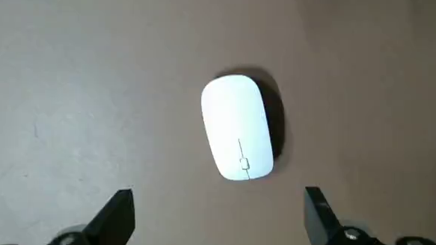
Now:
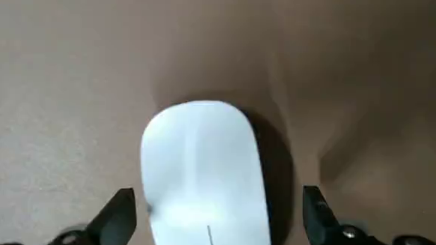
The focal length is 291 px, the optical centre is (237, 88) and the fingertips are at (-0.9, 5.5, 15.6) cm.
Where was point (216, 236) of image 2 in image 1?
[243, 144]
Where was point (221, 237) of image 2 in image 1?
[246, 145]
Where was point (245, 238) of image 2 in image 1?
[258, 150]
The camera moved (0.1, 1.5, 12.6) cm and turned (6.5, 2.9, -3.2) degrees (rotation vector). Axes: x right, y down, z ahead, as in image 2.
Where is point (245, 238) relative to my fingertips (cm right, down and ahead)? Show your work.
Same point in image 1: (258, 150)
Lens distortion: small
With the camera's turn undone = (258, 150) rotated by (-6.5, -2.9, 3.2) degrees = (239, 186)
Shift in y = 186 - 238 = -52 px
Pixels from centre = 186 - 88 = 98 px
Depth = (focal length * move down - pixels from centre * move ahead) / shift = (291 * 1.5 - 98 * 12.6) / (-52) = (436.5 - 1234.8) / (-52) = -798.3 / (-52) = 15.4 cm
Right of the camera = (x - centre x) * depth / focal length = (245 - 237) * 15.4 / 291 = 0.4 cm
Down from the camera = (y - centre y) * depth / focal length = (238 - 88) * 15.4 / 291 = 7.9 cm
Offset = (right, down, depth) - fingertips = (0.4, 7.9, 15.4) - (-0.9, 5.5, 15.6) = (1.3, 2.4, -0.2) cm
Between the fingers? no
